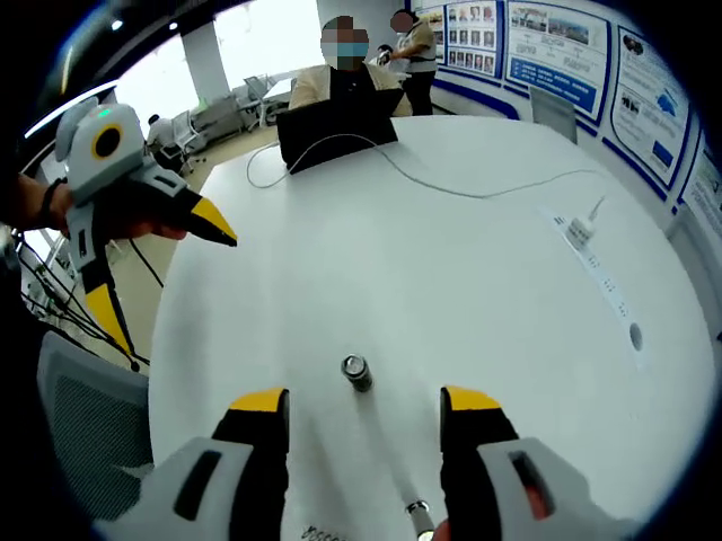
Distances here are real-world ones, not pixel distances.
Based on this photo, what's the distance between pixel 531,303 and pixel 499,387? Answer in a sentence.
Measured point to point, pixel 531,303 and pixel 499,387 are 3.7 inches apart.

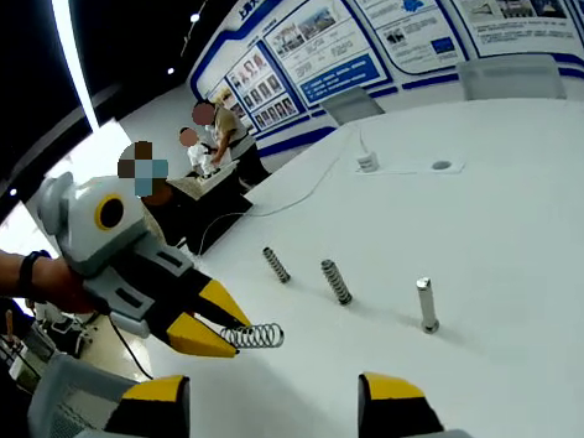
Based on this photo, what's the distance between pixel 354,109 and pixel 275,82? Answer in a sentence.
Measured point to point, pixel 354,109 and pixel 275,82 are 69.1 inches apart.

